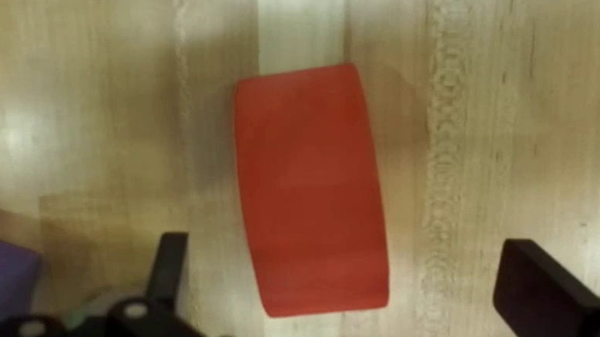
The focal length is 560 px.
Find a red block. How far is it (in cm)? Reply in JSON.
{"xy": [307, 166], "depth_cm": 14.9}
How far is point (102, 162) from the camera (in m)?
0.196
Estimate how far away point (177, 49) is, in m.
0.184
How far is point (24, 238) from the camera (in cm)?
20.6
